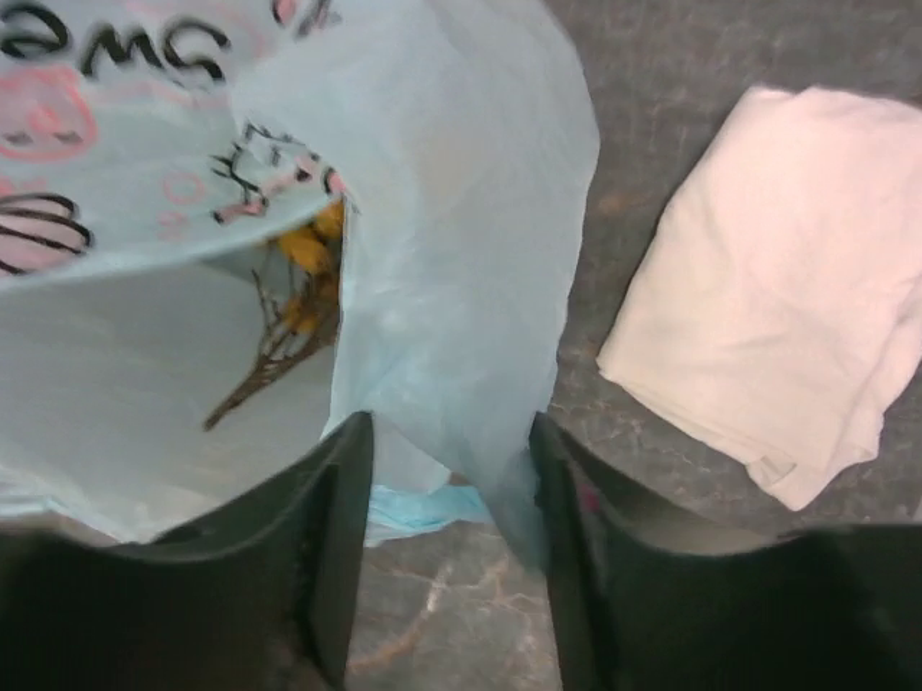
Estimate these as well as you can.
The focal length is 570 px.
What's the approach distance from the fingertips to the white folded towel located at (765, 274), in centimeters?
Approx. 18.0 centimeters
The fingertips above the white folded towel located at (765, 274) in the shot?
No
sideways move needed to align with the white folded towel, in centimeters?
Right 19.6 centimeters
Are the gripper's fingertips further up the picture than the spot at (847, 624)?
Yes
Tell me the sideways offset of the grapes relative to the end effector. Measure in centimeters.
Left 10.5 centimeters
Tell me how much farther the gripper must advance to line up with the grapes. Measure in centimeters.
Approx. 18.0 centimeters
